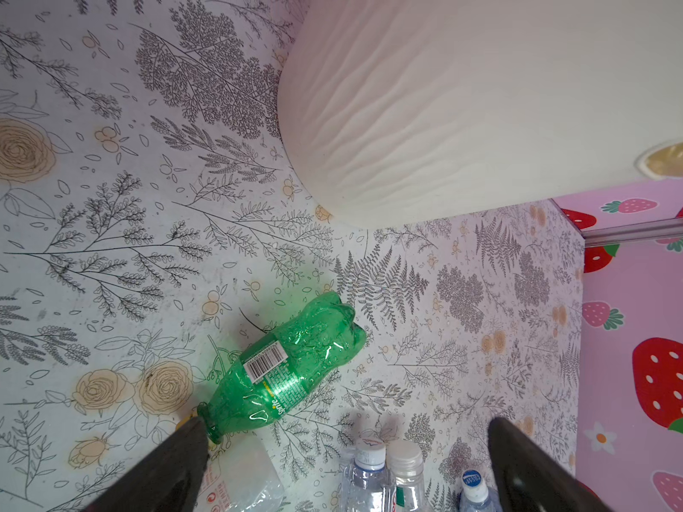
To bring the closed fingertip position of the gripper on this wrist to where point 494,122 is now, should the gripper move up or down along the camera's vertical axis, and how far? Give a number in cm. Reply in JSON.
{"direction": "up", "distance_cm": 11.8}

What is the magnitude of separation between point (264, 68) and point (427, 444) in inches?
18.51

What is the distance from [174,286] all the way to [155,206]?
0.063 meters

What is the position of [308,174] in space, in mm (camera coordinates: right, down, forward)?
(-33, -76, 293)

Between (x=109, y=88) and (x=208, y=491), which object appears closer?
(x=208, y=491)

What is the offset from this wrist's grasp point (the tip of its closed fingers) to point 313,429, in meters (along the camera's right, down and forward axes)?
(-0.031, 0.115, 0.202)

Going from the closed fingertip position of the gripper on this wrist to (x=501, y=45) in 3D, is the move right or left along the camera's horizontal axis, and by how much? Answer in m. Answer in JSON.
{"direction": "right", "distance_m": 0.065}

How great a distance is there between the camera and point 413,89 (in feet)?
0.533

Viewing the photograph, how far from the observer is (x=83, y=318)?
8.25 inches

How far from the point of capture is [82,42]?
22.7 cm

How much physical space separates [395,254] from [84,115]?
0.319 meters

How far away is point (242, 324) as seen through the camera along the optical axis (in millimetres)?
267

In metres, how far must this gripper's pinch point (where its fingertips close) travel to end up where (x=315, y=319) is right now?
0.153

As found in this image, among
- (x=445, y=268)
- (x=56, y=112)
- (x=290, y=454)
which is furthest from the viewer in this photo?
(x=445, y=268)

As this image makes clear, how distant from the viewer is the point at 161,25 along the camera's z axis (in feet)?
0.842

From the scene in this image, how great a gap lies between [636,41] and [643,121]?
0.032 m

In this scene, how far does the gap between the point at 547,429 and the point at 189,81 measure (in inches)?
31.25

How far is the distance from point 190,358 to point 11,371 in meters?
0.102

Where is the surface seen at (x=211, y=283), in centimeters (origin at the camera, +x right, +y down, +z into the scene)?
(-11.4, 2.3, 25.7)

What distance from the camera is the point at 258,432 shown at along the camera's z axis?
0.870 feet

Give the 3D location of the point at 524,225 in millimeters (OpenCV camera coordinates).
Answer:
(380, -57, 583)

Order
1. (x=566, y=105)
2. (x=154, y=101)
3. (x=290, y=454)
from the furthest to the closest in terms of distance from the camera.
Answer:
(x=290, y=454) → (x=154, y=101) → (x=566, y=105)

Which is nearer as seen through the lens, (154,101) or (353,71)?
(353,71)

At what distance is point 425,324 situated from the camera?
1.302ft

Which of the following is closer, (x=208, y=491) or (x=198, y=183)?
(x=208, y=491)

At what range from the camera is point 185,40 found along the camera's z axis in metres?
0.266

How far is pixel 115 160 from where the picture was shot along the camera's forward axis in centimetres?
23.0
